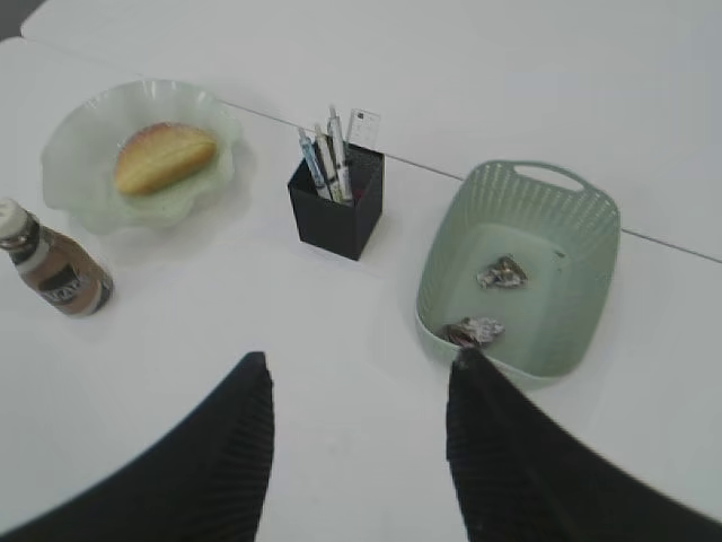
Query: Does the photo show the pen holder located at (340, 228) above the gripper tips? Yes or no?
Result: yes
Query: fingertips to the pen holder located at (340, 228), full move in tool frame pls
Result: left 1.1 centimetres; down 13.6 centimetres; forward 41.3 centimetres
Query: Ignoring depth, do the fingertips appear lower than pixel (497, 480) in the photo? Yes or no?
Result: no
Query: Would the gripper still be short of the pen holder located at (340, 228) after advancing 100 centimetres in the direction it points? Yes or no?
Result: no
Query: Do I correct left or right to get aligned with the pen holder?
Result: left
